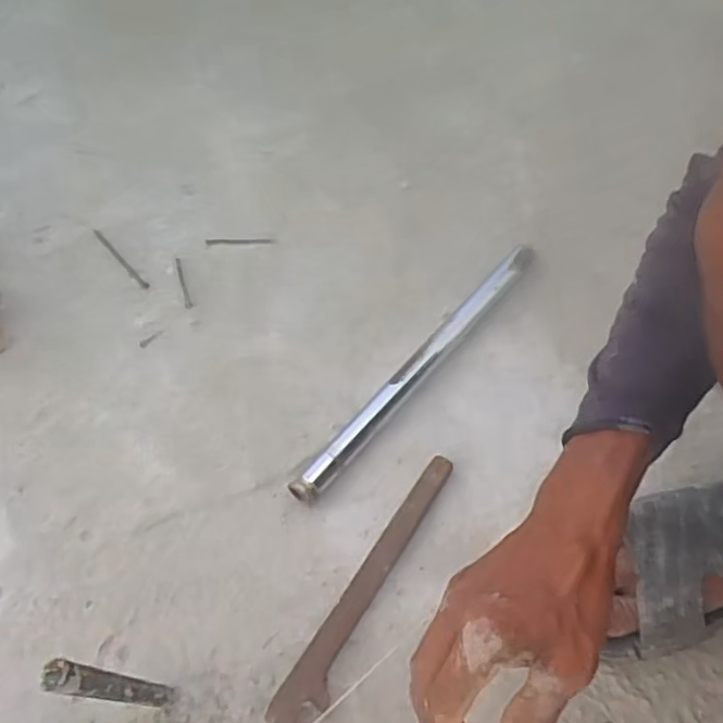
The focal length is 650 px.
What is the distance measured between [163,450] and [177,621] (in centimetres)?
15.4

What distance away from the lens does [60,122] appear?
0.893 metres

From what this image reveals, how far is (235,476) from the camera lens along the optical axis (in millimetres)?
588

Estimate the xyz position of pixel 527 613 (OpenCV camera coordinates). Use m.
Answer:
(0.080, 0.121, 0.304)

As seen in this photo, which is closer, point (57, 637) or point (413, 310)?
point (57, 637)

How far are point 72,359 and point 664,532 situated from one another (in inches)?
22.09

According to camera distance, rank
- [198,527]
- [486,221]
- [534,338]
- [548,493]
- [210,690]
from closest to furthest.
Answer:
1. [548,493]
2. [210,690]
3. [198,527]
4. [534,338]
5. [486,221]

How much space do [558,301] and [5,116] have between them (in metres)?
0.754

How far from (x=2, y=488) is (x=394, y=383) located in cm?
34.9

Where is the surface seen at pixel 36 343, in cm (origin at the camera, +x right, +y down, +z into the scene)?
(-31.2, -1.7, 66.3)

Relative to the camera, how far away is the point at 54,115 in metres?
0.898

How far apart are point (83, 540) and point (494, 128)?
2.201 feet

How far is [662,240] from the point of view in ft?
1.283

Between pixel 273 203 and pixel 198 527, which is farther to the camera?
pixel 273 203

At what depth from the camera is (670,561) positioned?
47.5cm

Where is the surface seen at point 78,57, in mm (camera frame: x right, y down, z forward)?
(-375, -408, 923)

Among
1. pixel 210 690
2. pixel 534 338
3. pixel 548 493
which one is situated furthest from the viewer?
pixel 534 338

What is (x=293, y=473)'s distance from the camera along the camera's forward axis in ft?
1.933

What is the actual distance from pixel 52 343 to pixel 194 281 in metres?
0.149

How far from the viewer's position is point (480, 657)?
297 mm

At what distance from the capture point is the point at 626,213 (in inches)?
29.06

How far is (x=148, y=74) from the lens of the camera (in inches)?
35.15
